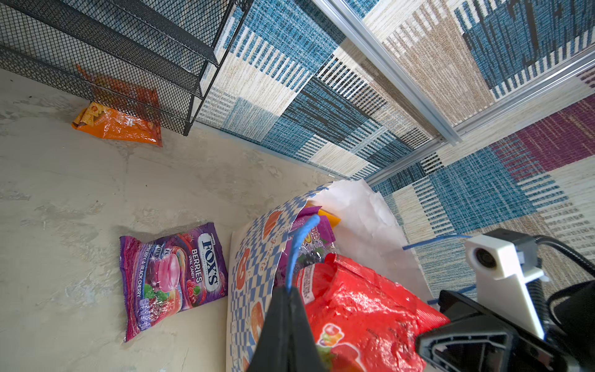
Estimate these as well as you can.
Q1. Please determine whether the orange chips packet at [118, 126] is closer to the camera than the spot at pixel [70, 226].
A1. Nope.

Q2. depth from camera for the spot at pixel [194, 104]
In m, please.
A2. 0.526 m.

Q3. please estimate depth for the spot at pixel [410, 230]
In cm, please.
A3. 79.9 cm.

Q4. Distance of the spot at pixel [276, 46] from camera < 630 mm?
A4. Yep.

